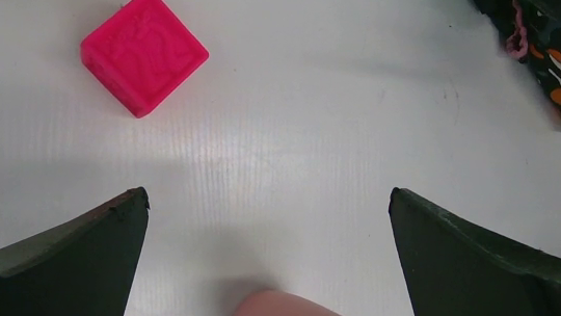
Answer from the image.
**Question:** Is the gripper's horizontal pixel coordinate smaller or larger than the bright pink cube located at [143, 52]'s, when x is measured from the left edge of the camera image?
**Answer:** larger

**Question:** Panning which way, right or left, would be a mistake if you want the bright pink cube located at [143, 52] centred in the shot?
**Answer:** right

